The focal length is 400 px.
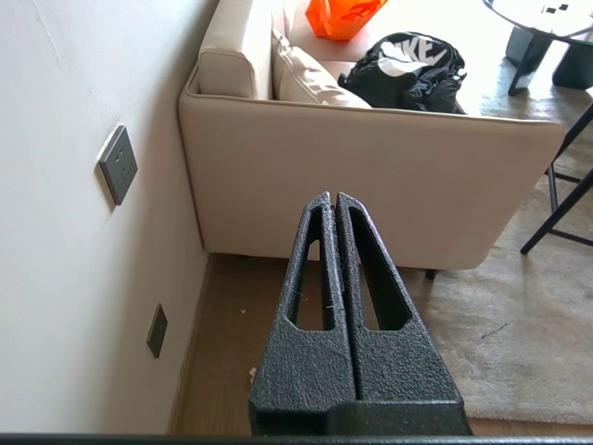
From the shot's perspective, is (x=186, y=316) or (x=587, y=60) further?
(x=587, y=60)

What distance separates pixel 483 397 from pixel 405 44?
1132 mm

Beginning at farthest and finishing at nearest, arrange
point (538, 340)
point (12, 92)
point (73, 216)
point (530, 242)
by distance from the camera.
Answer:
point (530, 242)
point (538, 340)
point (73, 216)
point (12, 92)

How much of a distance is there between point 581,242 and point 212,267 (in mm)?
1273

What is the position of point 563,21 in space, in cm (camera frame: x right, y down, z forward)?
(126.9, -95.9, 191.8)

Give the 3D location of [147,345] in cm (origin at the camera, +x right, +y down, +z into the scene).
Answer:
(-28.9, 23.9, 77.7)

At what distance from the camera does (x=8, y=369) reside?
0.38m

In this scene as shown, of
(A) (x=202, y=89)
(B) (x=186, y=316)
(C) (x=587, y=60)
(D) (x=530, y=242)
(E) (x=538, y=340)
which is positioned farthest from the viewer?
(C) (x=587, y=60)

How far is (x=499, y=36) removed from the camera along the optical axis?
278.1 cm

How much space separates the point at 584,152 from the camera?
1.91 meters

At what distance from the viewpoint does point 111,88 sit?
1.788 feet

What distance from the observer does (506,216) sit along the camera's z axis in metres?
1.05

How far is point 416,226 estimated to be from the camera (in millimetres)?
1093

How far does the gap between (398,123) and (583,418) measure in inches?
39.12

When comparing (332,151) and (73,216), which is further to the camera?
(332,151)

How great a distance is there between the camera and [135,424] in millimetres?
742

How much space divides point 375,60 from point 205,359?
1045 millimetres

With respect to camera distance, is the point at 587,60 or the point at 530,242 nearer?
the point at 530,242

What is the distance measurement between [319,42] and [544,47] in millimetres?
1496

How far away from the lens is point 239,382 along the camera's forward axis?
112.3 centimetres

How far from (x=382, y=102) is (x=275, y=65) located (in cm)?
35.2

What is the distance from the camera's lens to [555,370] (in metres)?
1.20

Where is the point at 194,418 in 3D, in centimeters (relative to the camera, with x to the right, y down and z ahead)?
(-27.2, 52.0, 105.7)
